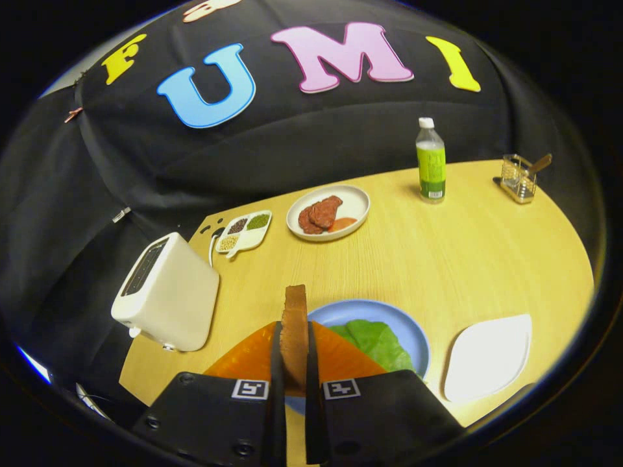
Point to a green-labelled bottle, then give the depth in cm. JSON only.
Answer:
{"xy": [431, 162], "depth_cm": 34.8}

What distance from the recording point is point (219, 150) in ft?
1.974

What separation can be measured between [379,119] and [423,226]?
0.384 metres

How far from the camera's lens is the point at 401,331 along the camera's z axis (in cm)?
22.7

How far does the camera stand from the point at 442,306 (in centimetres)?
24.2

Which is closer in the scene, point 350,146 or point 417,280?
point 417,280

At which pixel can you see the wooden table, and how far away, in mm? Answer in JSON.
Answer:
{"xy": [460, 259], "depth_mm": 288}

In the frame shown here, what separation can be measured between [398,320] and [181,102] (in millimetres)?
835

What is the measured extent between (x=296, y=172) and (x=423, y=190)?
40.0 cm

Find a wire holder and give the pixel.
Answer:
[518,176]

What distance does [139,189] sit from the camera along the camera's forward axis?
2.260 feet

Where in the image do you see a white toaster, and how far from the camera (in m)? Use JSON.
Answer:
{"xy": [168, 292], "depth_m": 0.257}

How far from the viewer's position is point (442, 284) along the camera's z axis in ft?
0.884

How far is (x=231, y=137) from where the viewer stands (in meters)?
0.570

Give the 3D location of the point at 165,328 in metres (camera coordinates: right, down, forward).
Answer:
(-0.215, 0.160, 0.229)

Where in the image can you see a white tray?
(486, 357)

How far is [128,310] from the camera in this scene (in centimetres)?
19.5

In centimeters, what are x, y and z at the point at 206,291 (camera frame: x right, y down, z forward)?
(-19.4, 12.2, 34.5)

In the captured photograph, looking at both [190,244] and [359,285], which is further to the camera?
[190,244]

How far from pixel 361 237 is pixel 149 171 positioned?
0.837m

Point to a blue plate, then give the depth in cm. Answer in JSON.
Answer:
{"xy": [389, 314], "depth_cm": 24.8}

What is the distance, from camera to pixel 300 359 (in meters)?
0.099

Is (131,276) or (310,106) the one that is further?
(310,106)
